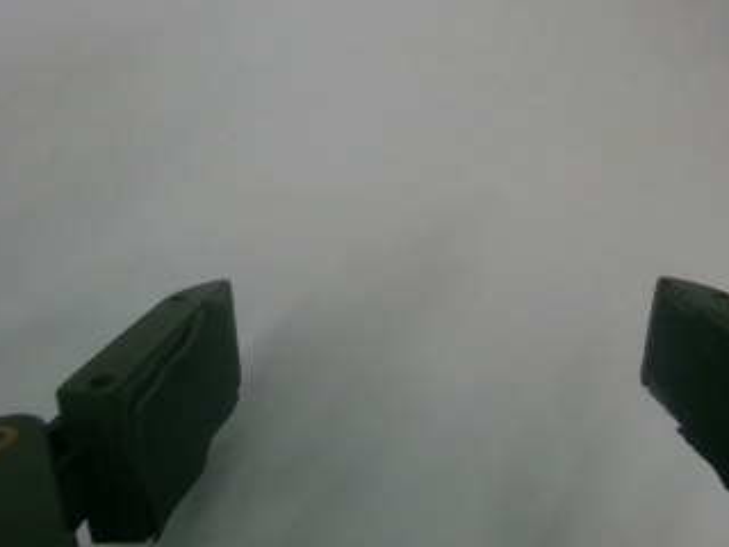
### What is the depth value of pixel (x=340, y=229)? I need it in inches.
I'd estimate 5.8 in.

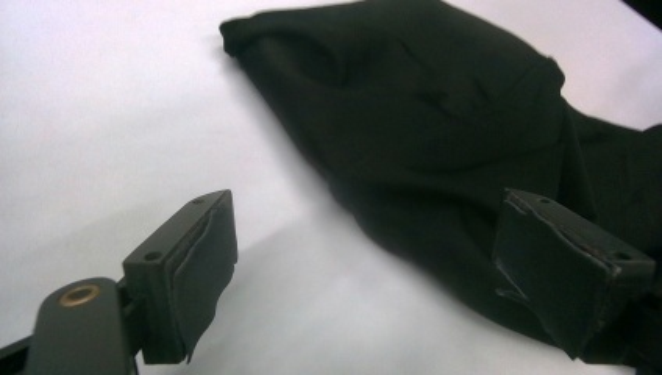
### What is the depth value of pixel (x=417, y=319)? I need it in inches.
I'd estimate 5.2 in.

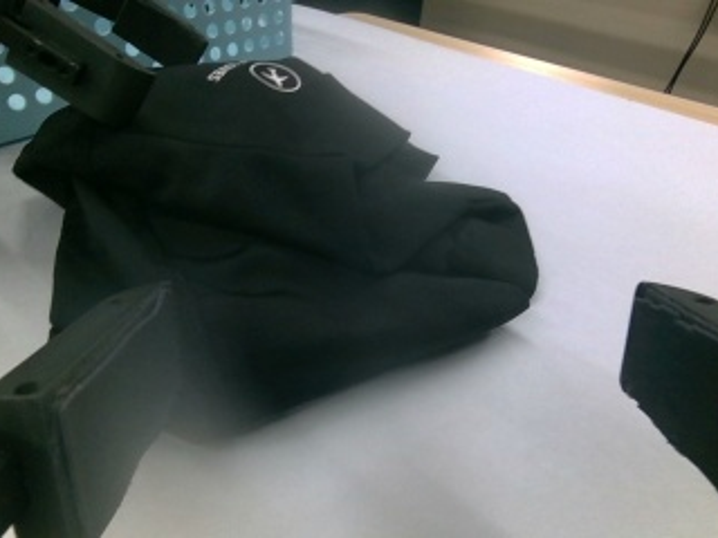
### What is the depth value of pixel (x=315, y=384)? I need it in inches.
I'd estimate 6.3 in.

